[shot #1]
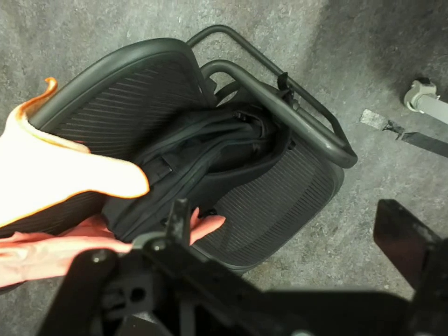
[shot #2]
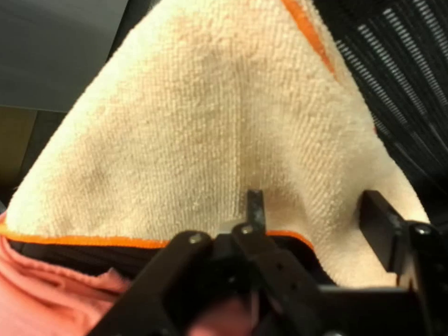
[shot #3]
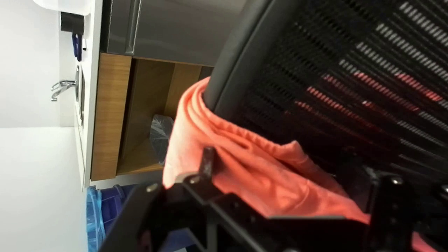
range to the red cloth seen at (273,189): 0.15 metres.
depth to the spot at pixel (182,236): 1.82 metres.
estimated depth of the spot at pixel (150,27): 1.15 metres.
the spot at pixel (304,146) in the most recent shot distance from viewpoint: 0.16 metres.
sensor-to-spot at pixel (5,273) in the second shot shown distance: 0.21 metres.
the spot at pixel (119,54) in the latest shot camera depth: 1.16 metres.
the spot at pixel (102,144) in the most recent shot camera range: 1.59 metres.
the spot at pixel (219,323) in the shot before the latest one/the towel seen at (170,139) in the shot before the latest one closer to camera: The towel seen at (170,139) in the shot before the latest one.
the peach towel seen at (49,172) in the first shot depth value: 0.43 metres.
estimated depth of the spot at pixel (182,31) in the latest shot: 1.26 metres.
